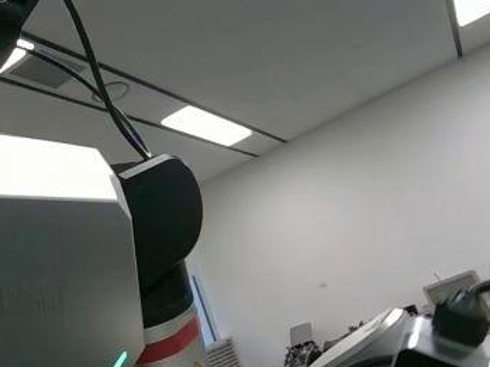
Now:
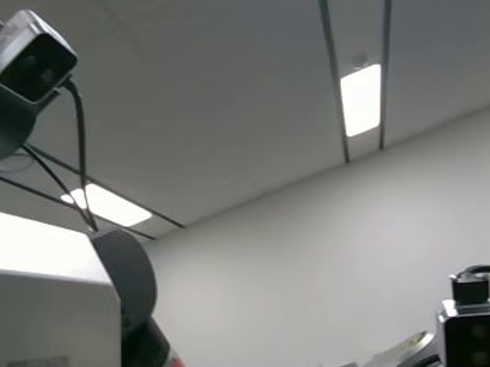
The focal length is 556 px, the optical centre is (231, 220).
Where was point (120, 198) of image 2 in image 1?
[218, 118]
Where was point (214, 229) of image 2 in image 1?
[318, 142]
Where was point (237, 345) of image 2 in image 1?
[347, 257]
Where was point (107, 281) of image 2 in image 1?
[115, 198]
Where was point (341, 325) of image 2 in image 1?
[457, 232]
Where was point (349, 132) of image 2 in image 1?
[461, 22]
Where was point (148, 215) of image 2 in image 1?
[249, 133]
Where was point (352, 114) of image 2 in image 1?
[463, 0]
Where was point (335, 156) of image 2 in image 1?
[446, 51]
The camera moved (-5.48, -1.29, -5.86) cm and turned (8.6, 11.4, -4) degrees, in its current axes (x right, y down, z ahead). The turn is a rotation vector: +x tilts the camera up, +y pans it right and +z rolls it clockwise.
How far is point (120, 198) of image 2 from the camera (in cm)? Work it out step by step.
Match in image 1: (218, 118)
Lens distortion: small
With the camera's turn undone = (218, 118) rotated by (-8.6, -11.4, 4) degrees = (111, 197)
Shift in x = 111 - 120 = -9 px, too small to triangulate
Depth by eye ≈ 448.1 cm
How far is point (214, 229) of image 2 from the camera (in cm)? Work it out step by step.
Match in image 1: (318, 142)
Lens distortion: small
With the camera's turn undone = (318, 142) rotated by (-8.6, -11.4, 4) degrees = (208, 229)
Shift in x = 208 - 214 = -6 px, too small to triangulate
Depth by eye ≈ 562.6 cm
